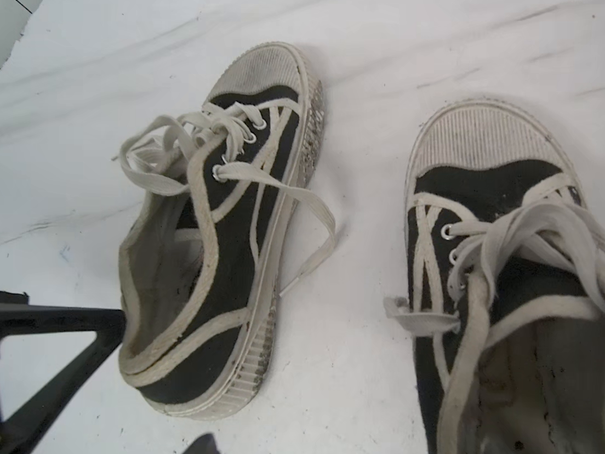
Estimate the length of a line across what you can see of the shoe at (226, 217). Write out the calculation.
Actual size ≈ 24.1 cm
Edges: (226, 70), (227, 415)
Size in pixels = √((227 - 226)² + (415 - 70)²) = 345 px
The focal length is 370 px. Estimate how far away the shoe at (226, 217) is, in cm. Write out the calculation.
Distance = focal length × actual size / size in pixels = 370 × 24.1 / 345 = 25.8 cm
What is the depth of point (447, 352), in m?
0.163
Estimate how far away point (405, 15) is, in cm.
29.5
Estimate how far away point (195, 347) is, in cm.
19.8
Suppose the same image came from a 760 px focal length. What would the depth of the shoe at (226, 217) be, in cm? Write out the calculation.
Distance = focal length × actual size / size in pixels = 760 × 24.1 / 345 = 53.1 cm
